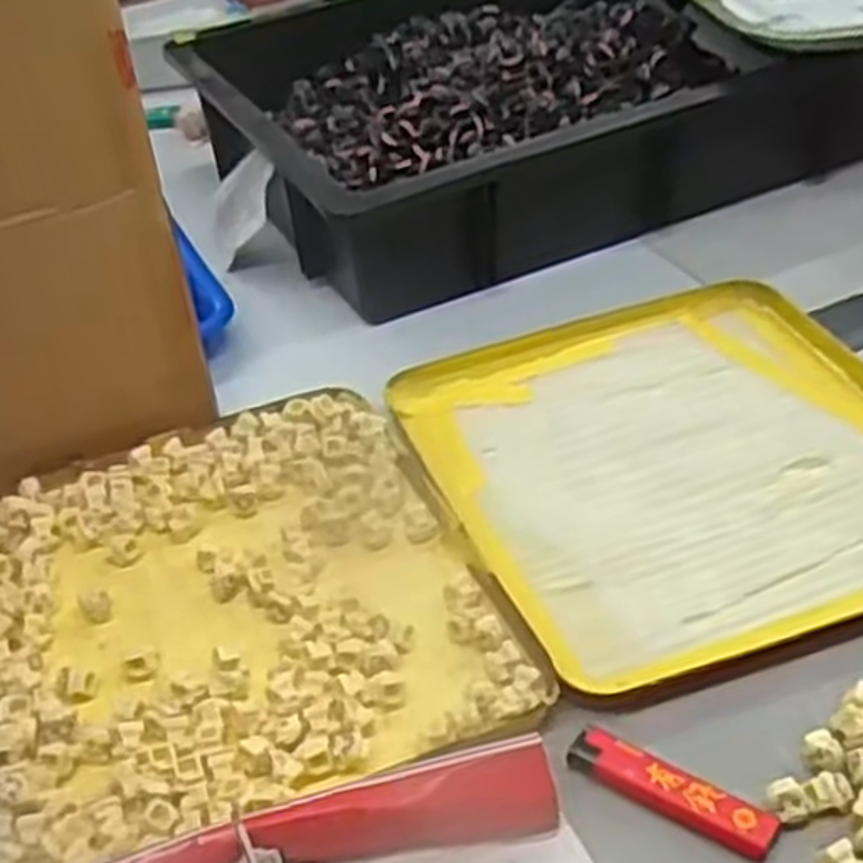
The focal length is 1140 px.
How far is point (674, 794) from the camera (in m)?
0.424
